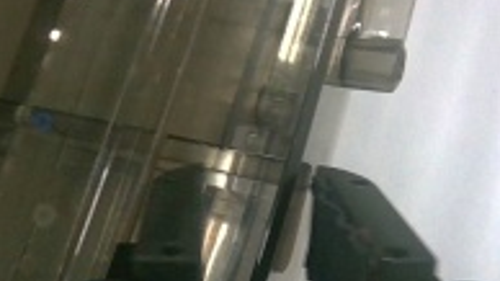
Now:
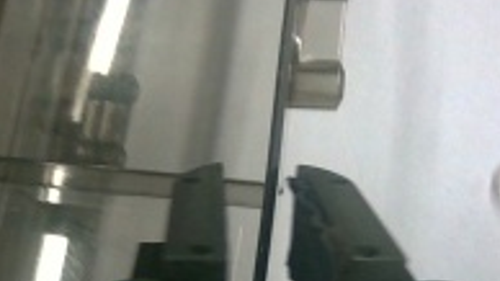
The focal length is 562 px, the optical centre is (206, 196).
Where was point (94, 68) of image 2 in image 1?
[286, 52]
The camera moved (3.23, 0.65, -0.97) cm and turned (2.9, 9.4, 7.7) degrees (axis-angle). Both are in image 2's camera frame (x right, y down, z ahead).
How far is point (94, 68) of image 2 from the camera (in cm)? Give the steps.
Same point in image 1: (286, 52)
Lens distortion: small
With the camera's turn undone = (286, 52) rotated by (-2.9, -9.4, -7.7) degrees = (175, 80)
Parallax in x = 175 - 94 = 81 px
Pixels from centre = 175 - 206 = -31 px
Depth = (focal length · move right - pixels from centre · move ahead) / parallax = (562 · 3.23 - (-31) · (-0.97)) / 81 = (1815.26 - 30.07) / 81 = 1785.19 / 81 = 22.0 cm
